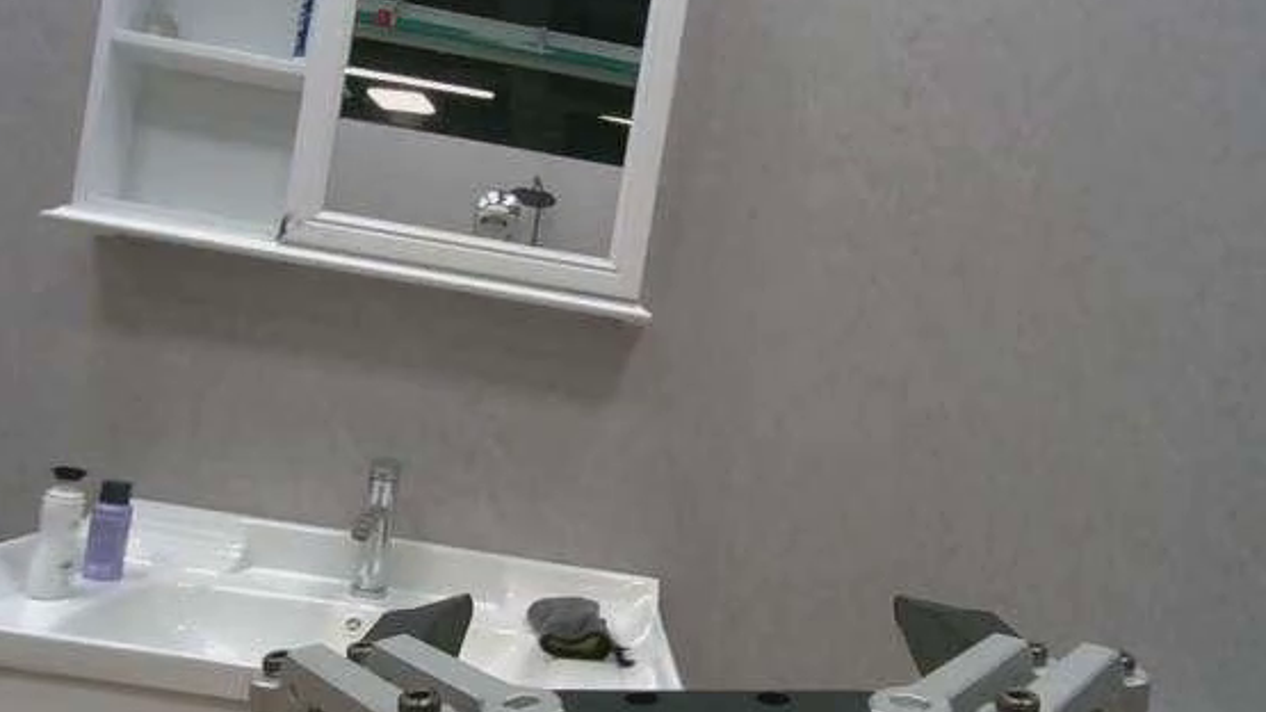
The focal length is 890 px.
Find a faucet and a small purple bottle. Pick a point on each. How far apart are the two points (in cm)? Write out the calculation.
Faucet: at (370, 532), depth ~ 107.4 cm
Small purple bottle: at (112, 514), depth ~ 104.1 cm
Gap across the image ~ 29.7 cm
Depth gap = 107.4 - 104.1 = 3.3 cm
Total distance = sqrt(gap across the image**2 + depth gap**2) = sqrt(29.7**2 + 3.3**2) = 29.9 cm
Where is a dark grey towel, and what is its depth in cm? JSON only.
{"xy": [569, 624], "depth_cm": 106.6}
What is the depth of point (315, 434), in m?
1.226
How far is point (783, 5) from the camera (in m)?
1.228
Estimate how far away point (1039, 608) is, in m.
1.286
